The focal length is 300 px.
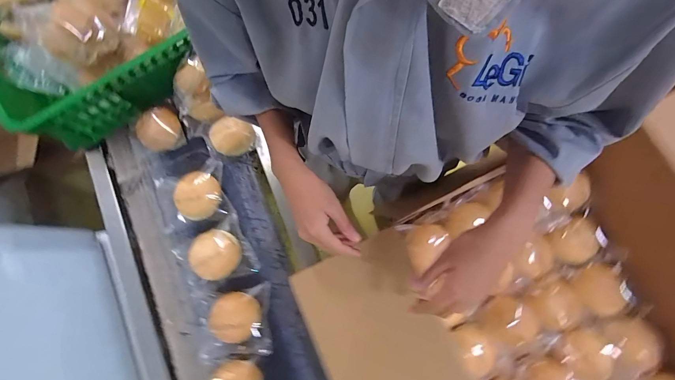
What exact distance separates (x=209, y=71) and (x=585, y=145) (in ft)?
1.390

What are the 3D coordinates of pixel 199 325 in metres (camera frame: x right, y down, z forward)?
(-0.288, 0.282, 0.636)

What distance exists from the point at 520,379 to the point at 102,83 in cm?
97.2

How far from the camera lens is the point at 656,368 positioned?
56.7 centimetres

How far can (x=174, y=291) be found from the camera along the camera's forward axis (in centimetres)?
65.9

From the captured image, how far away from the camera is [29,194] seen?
1.087m

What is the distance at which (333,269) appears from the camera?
1.507ft

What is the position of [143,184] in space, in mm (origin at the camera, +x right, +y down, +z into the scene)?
(-440, -12, 691)

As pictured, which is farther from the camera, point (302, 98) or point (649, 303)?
point (649, 303)

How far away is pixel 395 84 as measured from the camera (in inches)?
8.31

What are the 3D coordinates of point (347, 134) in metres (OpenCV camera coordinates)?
(0.009, -0.048, 0.267)

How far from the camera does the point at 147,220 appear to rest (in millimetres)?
678

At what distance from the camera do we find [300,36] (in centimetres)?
26.3

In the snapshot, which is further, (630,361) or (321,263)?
(630,361)

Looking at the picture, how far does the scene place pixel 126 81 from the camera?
0.624 metres

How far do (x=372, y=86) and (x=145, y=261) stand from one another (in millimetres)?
678

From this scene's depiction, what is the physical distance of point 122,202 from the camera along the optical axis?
69.4 cm

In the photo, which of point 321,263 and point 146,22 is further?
point 146,22

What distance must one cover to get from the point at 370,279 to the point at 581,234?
0.457 metres

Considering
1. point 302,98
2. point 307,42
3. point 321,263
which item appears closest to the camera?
point 307,42

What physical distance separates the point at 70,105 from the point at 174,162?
202 mm

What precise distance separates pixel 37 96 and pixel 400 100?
79.7 centimetres

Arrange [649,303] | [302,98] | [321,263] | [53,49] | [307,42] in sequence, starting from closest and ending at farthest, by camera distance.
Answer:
[307,42] < [302,98] < [321,263] < [649,303] < [53,49]
